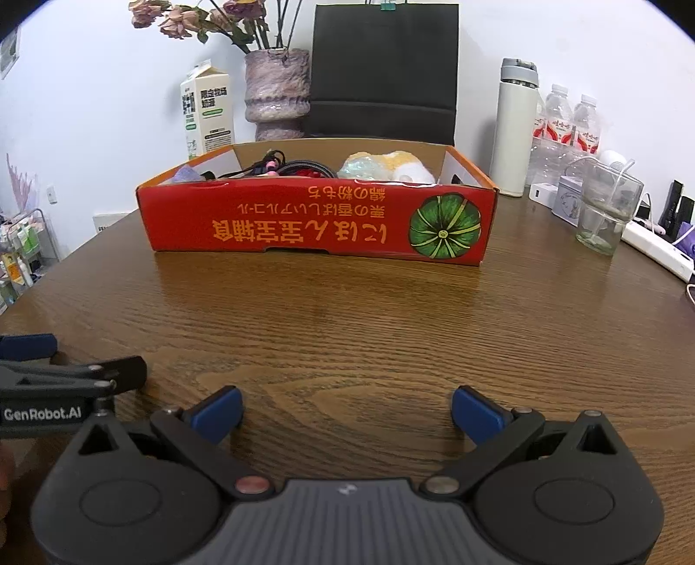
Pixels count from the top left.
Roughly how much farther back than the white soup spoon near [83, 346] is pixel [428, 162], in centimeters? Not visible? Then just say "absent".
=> absent
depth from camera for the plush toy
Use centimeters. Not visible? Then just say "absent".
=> Looks like 35.3 cm.
